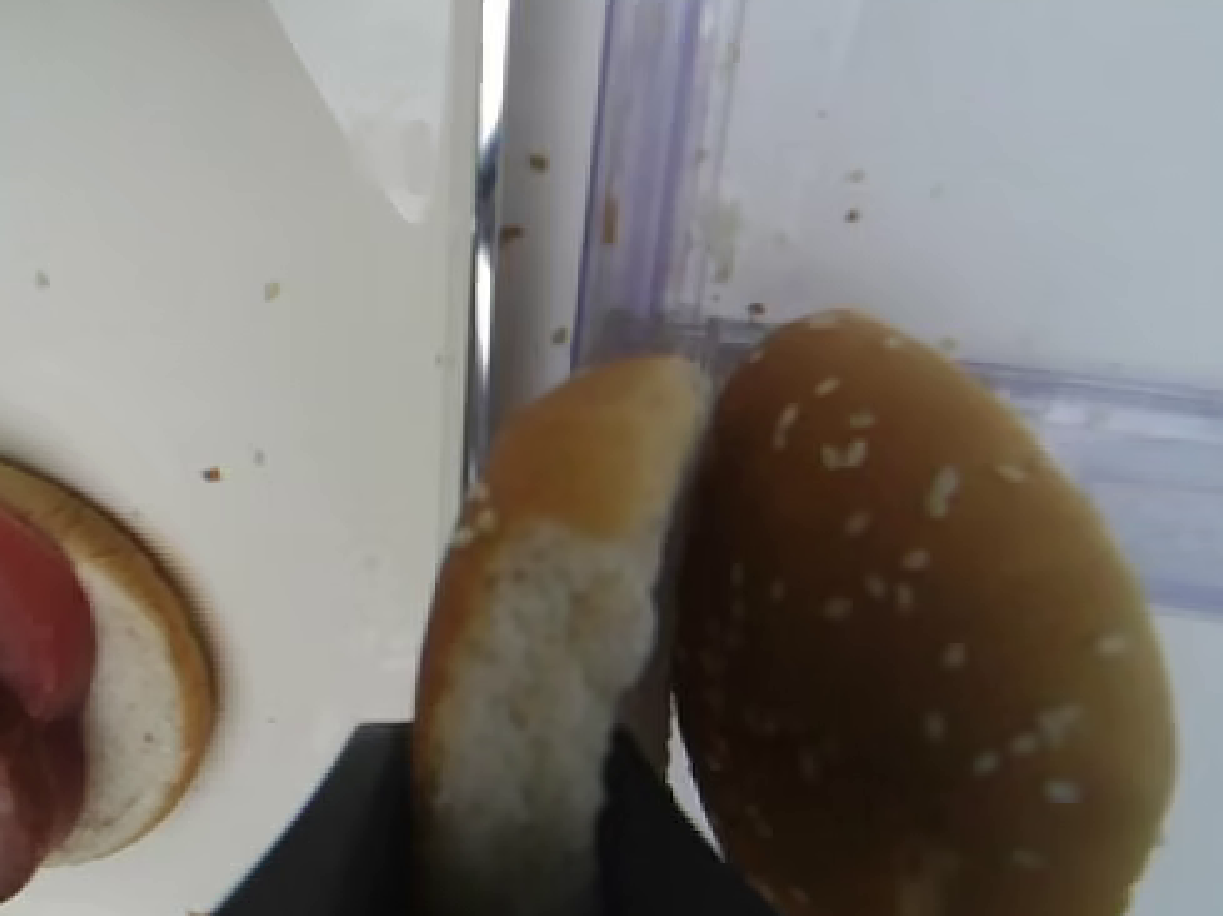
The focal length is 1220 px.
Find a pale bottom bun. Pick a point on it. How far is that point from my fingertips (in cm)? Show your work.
Where the fingertips would meet: pixel (495, 823), depth ≈ 11.9 cm
Pale bottom bun: pixel (543, 621), depth ≈ 9.0 cm
Forward = object depth - fingertip depth = 9.0 - 11.9 = -2.9 cm
Right of the fingertips ≈ 0.4 cm
Down from the fingertips ≈ -2.3 cm
Distance = sqrt(forward^2 + right^2 + down^2) = sqrt((-2.9)^2 + 0.4^2 + (-2.3)^2) = 3.7 cm
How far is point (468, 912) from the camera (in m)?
0.09
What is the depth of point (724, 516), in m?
0.12
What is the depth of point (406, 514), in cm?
20.1
